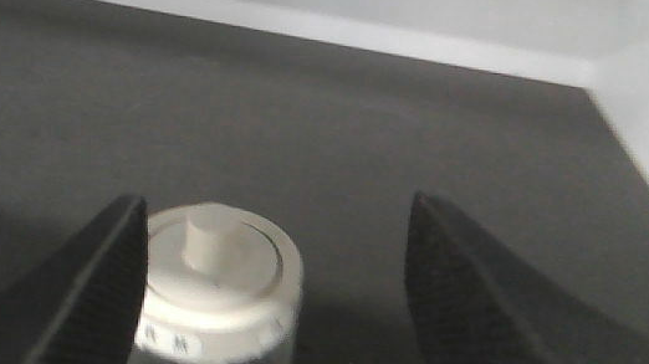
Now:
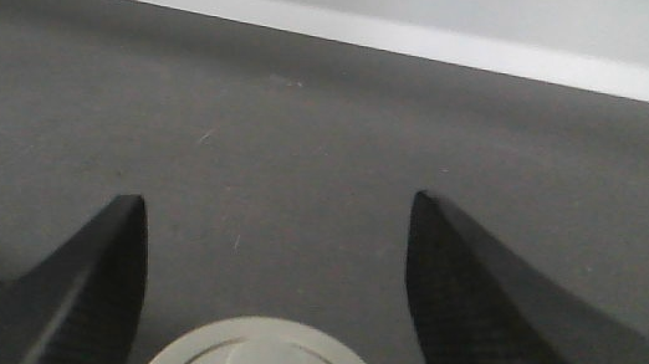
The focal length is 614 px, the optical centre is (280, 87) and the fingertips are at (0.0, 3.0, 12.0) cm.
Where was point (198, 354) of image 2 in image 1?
[166, 224]
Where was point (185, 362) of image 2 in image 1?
[157, 229]
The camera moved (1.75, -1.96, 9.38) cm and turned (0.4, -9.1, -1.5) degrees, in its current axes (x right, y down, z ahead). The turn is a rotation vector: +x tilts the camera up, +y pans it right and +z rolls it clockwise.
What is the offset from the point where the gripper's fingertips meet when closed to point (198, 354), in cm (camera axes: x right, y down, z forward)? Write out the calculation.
Same point in image 1: (166, 224)
Lens distortion: small
With the camera's turn undone = (166, 224) rotated by (-0.4, 9.1, 1.5) degrees = (261, 224)
Disparity in y = 224 - 354 = -130 px
Pixels from centre = 224 - 87 = 137 px
Depth = (focal length * move down - pixels from centre * move ahead) / disparity = (614 * (-1.96) - 137 * 9.38) / (-130) = (-1203.44 - 1285.06) / (-130) = -2488.5 / (-130) = 19.1 cm
Right of the camera = (x - centre x) * depth / focal length = (198 - 280) * 19.1 / 614 = -2.6 cm
Down from the camera = (y - centre y) * depth / focal length = (354 - 87) * 19.1 / 614 = 8.3 cm
Offset = (right, down, depth) - fingertips = (-2.6, 8.3, 19.1) - (0.0, 3.0, 12.0) = (-2.6, 5.3, 7.1) cm
Between the fingers? no
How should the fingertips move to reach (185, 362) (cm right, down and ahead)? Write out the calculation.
Same point in image 1: (157, 229)
Lens distortion: small
With the camera's turn undone = (157, 229) rotated by (-0.4, 9.1, 1.5) degrees = (252, 229)
Disparity in y = 229 - 362 = -133 px
Pixels from centre = 229 - 87 = 142 px
Depth = (focal length * move down - pixels from centre * move ahead) / disparity = (614 * (-1.96) - 142 * 9.38) / (-133) = (-1203.44 - 1331.96) / (-133) = -2535.4 / (-133) = 19.1 cm
Right of the camera = (x - centre x) * depth / focal length = (185 - 280) * 19.1 / 614 = -3.0 cm
Down from the camera = (y - centre y) * depth / focal length = (362 - 87) * 19.1 / 614 = 8.6 cm
Offset = (right, down, depth) - fingertips = (-3.0, 8.6, 19.1) - (0.0, 3.0, 12.0) = (-3.0, 5.6, 7.1) cm
Between the fingers? no
